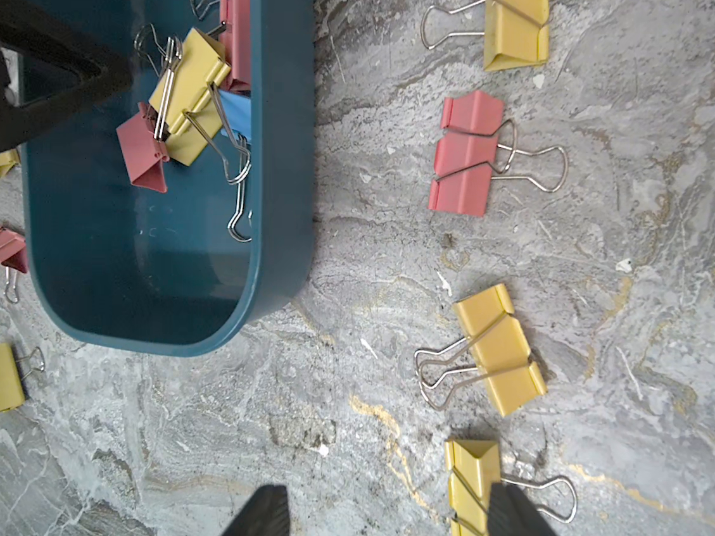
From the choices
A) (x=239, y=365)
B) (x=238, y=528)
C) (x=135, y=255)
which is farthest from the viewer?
(x=135, y=255)

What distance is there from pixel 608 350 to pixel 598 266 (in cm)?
3.5

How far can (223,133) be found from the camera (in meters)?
0.268

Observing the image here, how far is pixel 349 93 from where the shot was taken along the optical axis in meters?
0.233

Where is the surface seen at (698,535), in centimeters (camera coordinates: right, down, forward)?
(14.5, 10.6, 16.9)

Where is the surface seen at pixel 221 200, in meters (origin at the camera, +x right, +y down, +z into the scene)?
(-0.083, -0.039, 0.272)

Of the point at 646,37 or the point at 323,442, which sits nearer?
the point at 646,37

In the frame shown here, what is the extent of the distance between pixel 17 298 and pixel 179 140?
0.233m

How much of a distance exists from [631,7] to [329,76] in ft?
0.484

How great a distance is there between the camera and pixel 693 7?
0.161 metres

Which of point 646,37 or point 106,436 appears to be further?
point 106,436

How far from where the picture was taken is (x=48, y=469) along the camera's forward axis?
1.229 ft

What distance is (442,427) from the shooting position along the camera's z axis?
0.219 meters

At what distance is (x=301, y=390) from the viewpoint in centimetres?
25.7

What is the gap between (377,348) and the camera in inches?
9.19

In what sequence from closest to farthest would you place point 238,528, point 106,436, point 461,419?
1. point 238,528
2. point 461,419
3. point 106,436

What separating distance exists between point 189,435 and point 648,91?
323mm

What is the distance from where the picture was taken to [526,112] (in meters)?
0.192

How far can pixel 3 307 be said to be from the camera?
1.293 feet

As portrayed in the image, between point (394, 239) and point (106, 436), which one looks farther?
point (106, 436)

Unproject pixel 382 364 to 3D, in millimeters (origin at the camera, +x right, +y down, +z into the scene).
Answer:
(14, 49, 232)

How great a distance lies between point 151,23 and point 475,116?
23.3 centimetres

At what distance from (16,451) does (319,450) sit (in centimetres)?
31.0
